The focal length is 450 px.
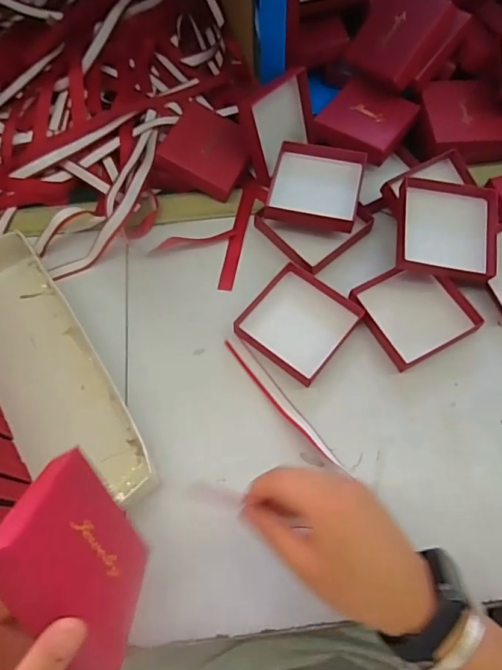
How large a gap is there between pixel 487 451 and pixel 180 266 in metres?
0.344

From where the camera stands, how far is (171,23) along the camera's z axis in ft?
1.960

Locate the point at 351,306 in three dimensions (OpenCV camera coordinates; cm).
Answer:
(9.7, -2.7, 43.7)

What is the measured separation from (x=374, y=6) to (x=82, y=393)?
54.0cm

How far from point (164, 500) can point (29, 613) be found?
0.549ft

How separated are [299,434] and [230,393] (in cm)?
7.3

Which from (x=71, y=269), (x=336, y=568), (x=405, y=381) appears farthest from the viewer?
(x=71, y=269)

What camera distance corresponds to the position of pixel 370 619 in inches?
10.20

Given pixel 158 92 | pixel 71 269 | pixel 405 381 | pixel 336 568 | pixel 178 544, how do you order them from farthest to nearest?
pixel 158 92
pixel 71 269
pixel 405 381
pixel 178 544
pixel 336 568

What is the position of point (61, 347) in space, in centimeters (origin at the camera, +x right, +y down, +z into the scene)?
(-18.6, 1.2, 44.3)

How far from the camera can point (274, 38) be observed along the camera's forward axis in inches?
18.18

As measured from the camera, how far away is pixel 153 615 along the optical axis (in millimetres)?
344

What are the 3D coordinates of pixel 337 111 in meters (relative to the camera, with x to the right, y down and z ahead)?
(0.100, -0.257, 0.520)

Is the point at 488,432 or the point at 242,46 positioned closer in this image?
the point at 488,432

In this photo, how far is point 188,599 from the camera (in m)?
0.351

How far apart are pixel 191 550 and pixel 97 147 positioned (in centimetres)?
44.8

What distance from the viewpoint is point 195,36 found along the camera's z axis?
0.581m

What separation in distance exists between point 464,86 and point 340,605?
55.9cm

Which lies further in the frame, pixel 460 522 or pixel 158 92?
pixel 158 92

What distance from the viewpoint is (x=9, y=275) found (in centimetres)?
47.8

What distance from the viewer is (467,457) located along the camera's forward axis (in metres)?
0.396

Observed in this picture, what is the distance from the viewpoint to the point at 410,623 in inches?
10.11

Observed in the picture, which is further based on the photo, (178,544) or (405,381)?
(405,381)
